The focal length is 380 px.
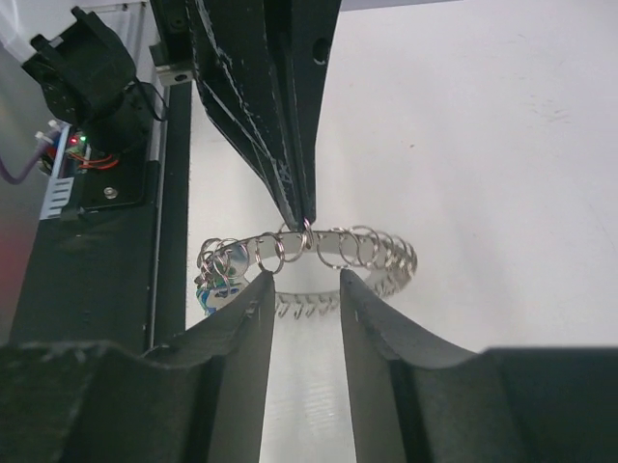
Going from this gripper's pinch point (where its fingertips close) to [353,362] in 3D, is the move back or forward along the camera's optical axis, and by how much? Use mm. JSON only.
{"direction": "back", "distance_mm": 40}

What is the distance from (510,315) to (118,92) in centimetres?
44.6

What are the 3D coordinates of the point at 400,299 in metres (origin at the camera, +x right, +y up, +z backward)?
(0.088, -0.061, -0.368)

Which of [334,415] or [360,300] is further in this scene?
[334,415]

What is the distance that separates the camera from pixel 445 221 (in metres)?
0.409

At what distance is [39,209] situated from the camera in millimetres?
428

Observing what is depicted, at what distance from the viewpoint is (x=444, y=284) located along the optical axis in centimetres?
37.5

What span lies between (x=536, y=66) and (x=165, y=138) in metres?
0.518

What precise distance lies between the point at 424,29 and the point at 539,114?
217 millimetres

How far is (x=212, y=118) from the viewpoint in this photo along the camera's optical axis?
186 mm

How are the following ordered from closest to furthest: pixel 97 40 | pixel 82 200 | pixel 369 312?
pixel 369 312
pixel 97 40
pixel 82 200

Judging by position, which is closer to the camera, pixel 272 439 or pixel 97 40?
pixel 272 439

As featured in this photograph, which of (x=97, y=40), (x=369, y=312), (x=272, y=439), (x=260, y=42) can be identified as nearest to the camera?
(x=369, y=312)

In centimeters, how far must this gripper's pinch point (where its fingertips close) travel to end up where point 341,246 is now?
5.7

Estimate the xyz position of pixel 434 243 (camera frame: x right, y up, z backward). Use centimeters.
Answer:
(13.0, -0.7, -39.6)

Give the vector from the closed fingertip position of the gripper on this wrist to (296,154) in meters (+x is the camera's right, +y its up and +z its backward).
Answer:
(-0.004, 0.053, -0.012)

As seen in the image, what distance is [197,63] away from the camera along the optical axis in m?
0.158

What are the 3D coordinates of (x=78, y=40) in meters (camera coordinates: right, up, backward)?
(-0.210, 0.177, -0.338)

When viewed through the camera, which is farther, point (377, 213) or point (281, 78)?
point (377, 213)

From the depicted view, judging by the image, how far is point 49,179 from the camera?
0.446 metres

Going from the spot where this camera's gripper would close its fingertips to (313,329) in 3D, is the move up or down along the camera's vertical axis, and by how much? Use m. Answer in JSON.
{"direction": "down", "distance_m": 0.070}

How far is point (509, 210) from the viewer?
1.359 feet

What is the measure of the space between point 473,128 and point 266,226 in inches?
11.34

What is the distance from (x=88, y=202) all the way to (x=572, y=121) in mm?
594

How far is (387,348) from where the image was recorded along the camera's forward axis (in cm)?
7.6

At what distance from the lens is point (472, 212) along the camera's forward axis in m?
0.414

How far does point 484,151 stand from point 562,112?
0.133m
